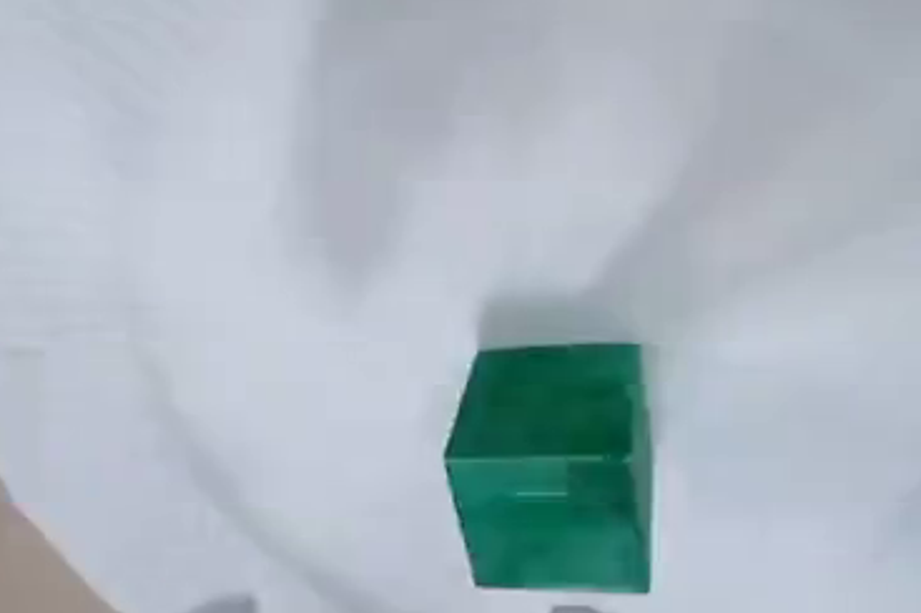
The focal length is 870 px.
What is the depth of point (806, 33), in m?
0.092
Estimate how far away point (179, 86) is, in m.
0.114
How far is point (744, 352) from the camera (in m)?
0.113
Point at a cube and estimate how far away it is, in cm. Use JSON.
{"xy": [548, 450], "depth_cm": 9.6}
